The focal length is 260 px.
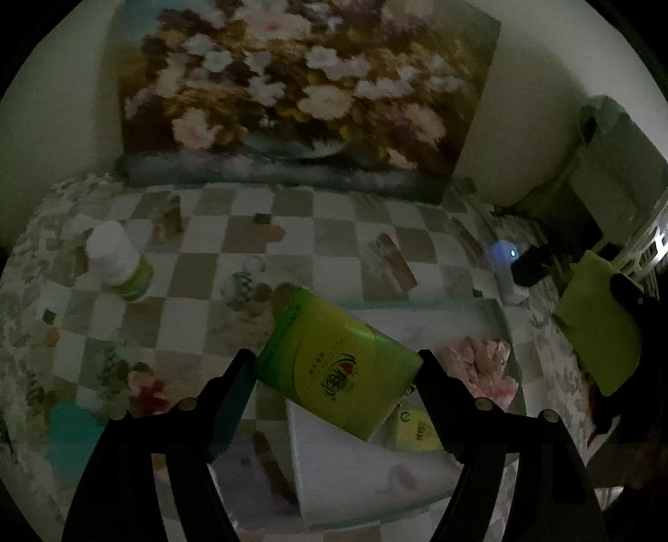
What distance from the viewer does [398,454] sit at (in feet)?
0.746

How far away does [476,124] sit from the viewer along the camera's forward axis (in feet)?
1.225

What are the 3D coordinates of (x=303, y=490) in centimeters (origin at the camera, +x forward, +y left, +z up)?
(19.5, 2.9, -20.4)

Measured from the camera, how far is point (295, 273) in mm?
317

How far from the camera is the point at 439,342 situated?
30.0 centimetres

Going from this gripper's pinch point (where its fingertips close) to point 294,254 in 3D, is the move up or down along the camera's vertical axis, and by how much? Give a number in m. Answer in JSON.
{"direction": "up", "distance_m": 0.077}

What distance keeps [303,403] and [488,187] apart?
61.2cm

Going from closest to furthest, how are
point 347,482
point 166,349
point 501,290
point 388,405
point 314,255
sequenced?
point 388,405, point 347,482, point 166,349, point 314,255, point 501,290

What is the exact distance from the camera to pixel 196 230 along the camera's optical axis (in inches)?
12.78

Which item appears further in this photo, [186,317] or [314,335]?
[186,317]

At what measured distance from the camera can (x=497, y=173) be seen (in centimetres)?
45.9

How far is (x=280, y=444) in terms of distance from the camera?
0.219m

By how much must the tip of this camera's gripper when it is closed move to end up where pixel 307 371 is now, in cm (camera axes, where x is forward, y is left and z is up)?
(-2.8, 1.0, -0.1)

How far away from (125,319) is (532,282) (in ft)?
1.977

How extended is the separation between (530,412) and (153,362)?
52.0cm

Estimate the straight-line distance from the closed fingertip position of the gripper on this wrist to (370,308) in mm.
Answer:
172

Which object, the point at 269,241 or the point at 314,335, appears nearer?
the point at 314,335

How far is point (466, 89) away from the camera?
27.7cm

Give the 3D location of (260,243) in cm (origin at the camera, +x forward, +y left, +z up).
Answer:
(33.0, 9.6, 5.7)

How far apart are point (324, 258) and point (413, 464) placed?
0.908 ft

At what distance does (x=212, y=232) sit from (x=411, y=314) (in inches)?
11.54

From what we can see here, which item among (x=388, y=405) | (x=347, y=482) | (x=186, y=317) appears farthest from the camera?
(x=186, y=317)

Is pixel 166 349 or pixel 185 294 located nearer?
pixel 166 349

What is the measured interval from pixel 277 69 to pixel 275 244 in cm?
26.1

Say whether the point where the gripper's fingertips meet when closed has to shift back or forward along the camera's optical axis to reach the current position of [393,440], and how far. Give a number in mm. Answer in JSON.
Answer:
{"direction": "forward", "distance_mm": 86}

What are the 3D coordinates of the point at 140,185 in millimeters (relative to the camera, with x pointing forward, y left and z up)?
(349, 356, 188)

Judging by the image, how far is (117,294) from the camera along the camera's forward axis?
25.5 cm
